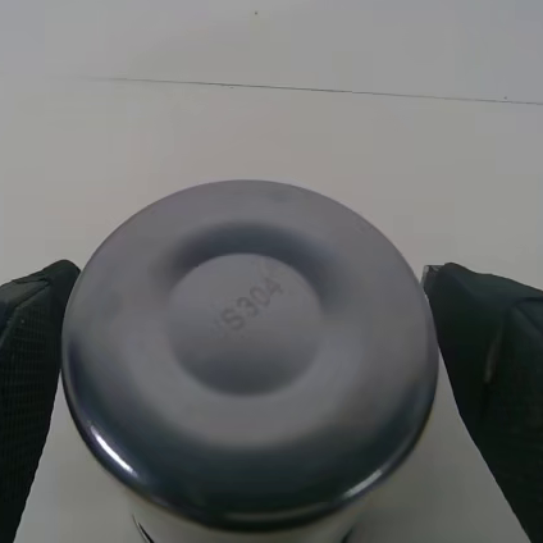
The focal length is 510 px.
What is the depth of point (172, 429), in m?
0.061
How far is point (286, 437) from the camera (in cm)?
6.0
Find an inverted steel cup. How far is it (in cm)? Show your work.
Location: (249, 351)
Edge pixels: (63, 361), (437, 361)
Size in pixels = 437 − 63 = 374 px
Physical size ≈ 5.2 cm
Distance from the camera = focal length × physical size ÷ size in pixels = 510 × 5.2 ÷ 374 = 7.1 cm
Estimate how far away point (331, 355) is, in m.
0.065
